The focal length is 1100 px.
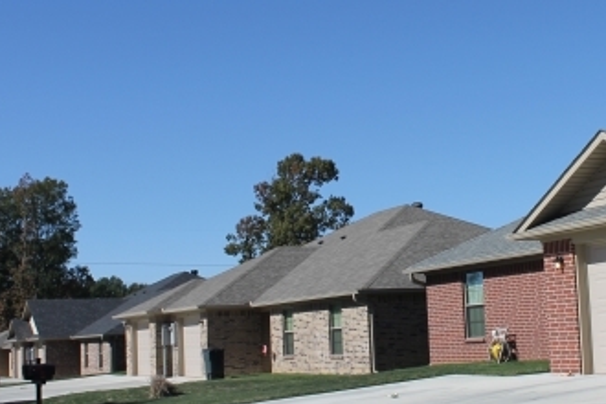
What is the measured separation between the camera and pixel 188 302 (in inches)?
1702

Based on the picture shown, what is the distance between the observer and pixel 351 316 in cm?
3330

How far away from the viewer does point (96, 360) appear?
62594mm

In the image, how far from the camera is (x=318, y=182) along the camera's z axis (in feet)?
256

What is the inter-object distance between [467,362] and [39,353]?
152 ft

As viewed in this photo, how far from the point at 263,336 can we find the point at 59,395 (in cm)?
761

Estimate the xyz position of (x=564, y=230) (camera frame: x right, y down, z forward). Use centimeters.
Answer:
(467, 52, 1936)

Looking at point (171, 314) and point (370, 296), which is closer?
point (370, 296)

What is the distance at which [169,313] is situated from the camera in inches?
1771

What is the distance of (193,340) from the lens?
43452 millimetres

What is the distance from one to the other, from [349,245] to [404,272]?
853 cm

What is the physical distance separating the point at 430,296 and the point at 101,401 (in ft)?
30.4

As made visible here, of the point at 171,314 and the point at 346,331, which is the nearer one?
the point at 346,331

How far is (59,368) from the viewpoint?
66.8m

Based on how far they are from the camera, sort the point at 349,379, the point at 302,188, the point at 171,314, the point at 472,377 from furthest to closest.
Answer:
the point at 302,188, the point at 171,314, the point at 349,379, the point at 472,377

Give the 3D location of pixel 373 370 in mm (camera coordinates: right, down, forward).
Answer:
(2049, 4841, 31854)

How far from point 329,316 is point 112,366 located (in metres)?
26.9

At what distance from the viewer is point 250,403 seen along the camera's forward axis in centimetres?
2387

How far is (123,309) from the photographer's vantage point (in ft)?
194

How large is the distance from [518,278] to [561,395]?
945cm

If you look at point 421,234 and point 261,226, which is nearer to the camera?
point 421,234

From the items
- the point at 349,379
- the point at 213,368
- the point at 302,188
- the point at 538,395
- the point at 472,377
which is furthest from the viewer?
the point at 302,188

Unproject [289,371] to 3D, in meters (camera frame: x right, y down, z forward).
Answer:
(-0.43, 5.77, 37.91)
